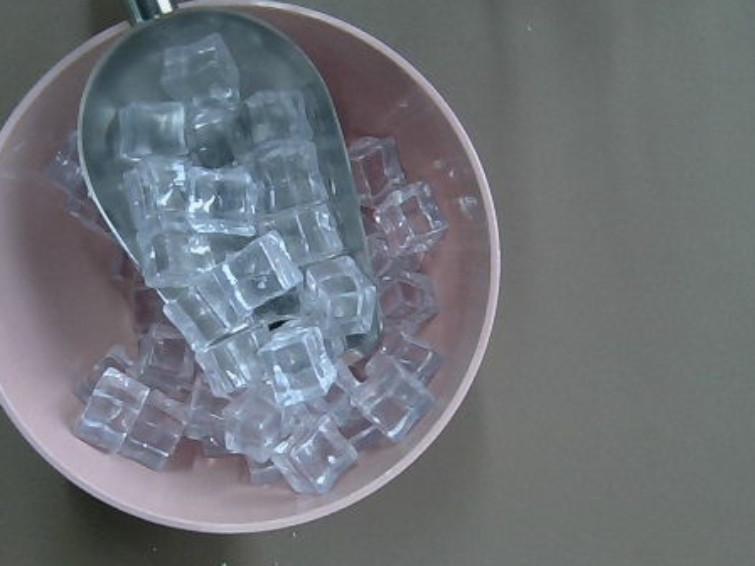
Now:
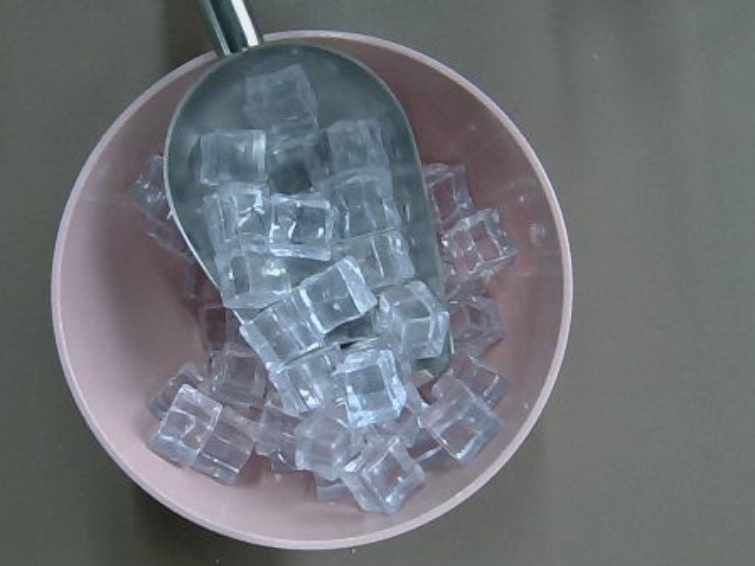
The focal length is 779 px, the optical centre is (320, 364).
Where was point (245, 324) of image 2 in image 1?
[169, 303]
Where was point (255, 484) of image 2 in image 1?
[187, 469]
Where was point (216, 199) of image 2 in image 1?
[136, 175]
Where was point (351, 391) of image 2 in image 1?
[279, 370]
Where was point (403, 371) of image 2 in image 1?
[334, 349]
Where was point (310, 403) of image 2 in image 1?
[238, 383]
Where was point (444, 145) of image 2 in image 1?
[375, 119]
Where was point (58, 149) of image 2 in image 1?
out of view
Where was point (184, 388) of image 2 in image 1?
[109, 371]
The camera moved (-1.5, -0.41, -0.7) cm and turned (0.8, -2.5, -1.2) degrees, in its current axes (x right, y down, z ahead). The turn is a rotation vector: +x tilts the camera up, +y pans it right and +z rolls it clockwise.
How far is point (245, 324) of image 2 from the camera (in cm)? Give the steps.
Same point in image 1: (169, 303)
Lens distortion: small
Corrected for the turn = (169, 303) rotated by (-0.8, 2.5, 1.2) degrees = (205, 312)
Shift in x = 205 - 245 = -40 px
Pixels from centre = 205 - 320 = -115 px
Depth = (focal length * move right - pixels from centre * move ahead) / shift = (779 * (-1.5) - (-115) * (-0.7)) / (-40) = (-1168.5 - 80.5) / (-40) = -1249 / (-40) = 31.2 cm
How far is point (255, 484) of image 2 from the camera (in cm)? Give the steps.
Same point in image 1: (187, 469)
Lens distortion: small
Corrected for the turn = (187, 469) rotated by (-0.8, 2.5, 1.2) degrees = (219, 477)
Shift in x = 219 - 255 = -36 px
Pixels from centre = 219 - 320 = -101 px
Depth = (focal length * move right - pixels from centre * move ahead) / shift = (779 * (-1.5) - (-101) * (-0.7)) / (-36) = (-1168.5 - 70.7) / (-36) = -1239.2 / (-36) = 34.4 cm
